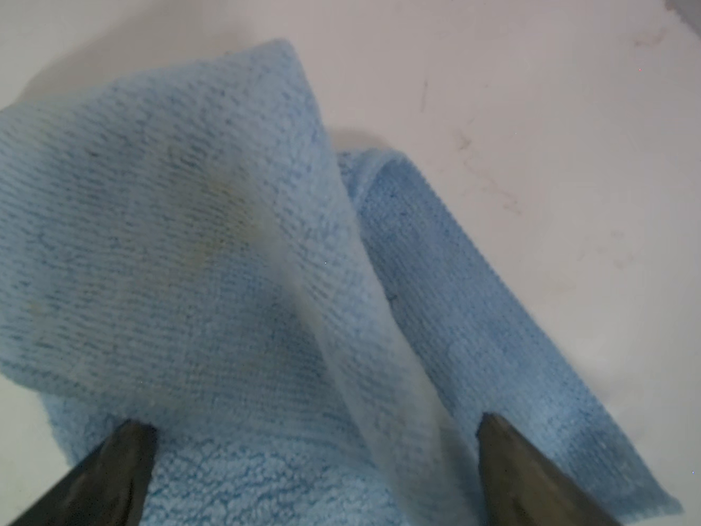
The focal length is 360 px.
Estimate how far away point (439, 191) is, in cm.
11.4
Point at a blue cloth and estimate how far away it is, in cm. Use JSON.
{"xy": [236, 286], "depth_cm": 10.3}
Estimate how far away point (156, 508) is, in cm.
9.6
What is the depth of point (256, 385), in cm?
10.2
